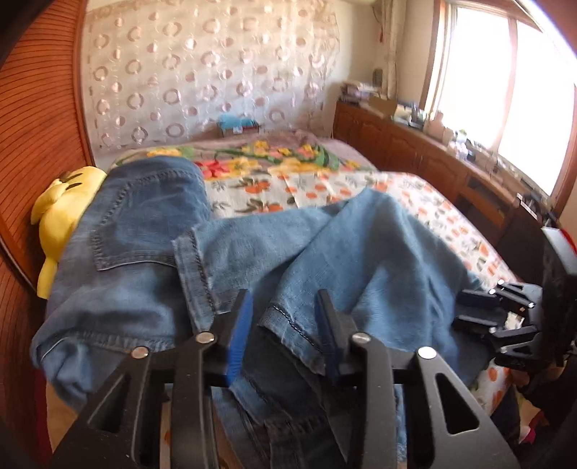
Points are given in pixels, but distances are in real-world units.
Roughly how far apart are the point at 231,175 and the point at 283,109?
4.078ft

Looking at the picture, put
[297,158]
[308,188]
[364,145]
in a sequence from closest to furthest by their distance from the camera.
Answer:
1. [308,188]
2. [297,158]
3. [364,145]

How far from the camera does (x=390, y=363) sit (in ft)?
0.197

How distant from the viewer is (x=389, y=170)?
1.488m

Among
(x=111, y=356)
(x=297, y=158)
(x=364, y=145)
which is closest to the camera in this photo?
(x=111, y=356)

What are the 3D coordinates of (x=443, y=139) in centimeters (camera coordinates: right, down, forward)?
(114.9, -74.3, 115.7)

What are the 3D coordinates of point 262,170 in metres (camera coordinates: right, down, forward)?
(-0.090, -0.309, 0.913)

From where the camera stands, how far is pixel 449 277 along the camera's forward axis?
0.643 feet

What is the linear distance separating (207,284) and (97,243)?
0.115 metres

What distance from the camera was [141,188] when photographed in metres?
0.205

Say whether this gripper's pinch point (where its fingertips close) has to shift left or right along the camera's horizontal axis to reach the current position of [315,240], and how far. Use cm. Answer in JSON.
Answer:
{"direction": "right", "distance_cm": 2.6}

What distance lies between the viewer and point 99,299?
9.8cm

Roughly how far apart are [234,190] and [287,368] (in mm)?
255

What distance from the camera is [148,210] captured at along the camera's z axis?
7.11 inches

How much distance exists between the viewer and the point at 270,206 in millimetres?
296

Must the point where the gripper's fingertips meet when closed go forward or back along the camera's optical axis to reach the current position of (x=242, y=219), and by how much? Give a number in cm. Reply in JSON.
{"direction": "forward", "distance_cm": 4.5}

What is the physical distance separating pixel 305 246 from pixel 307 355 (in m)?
0.086

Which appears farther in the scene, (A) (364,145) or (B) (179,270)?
(A) (364,145)

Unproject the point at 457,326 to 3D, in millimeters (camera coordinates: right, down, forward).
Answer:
(163, 78, 150)

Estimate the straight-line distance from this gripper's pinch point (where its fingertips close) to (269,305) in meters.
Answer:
0.015

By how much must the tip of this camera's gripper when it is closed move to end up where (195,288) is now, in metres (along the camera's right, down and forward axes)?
(-0.056, -0.006, 0.002)

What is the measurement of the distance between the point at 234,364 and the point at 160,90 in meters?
1.909

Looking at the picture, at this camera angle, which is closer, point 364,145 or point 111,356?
point 111,356

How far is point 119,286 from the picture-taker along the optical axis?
0.112 metres

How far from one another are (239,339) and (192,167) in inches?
9.03

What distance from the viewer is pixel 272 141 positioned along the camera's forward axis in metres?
1.189
